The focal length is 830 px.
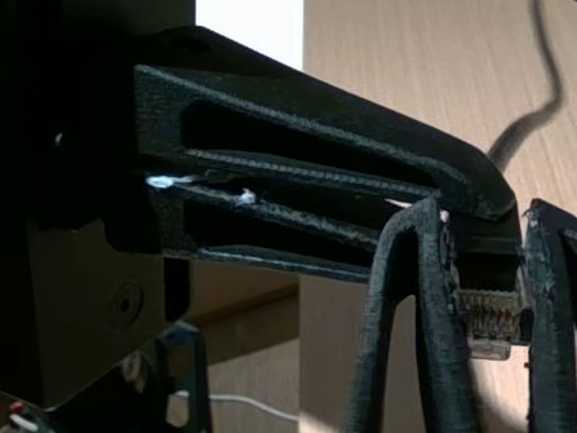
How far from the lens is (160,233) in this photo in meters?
0.18

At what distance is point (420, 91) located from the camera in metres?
0.74

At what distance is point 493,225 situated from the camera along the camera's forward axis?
140 millimetres

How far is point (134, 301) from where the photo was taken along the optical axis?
0.644 ft

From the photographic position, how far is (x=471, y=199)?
140mm

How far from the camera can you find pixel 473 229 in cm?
13.9

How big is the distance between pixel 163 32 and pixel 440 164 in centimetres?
6.5

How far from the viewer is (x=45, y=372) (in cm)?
18.1

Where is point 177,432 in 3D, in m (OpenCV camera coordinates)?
(-0.082, 0.163, 0.638)

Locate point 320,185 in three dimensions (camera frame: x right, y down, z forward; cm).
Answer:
(0.6, -0.5, 15.2)

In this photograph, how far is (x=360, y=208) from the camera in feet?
0.50

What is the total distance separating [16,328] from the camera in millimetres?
179

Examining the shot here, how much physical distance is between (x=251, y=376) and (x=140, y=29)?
162.1 centimetres

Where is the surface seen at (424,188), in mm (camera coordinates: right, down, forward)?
(24, -5, 144)
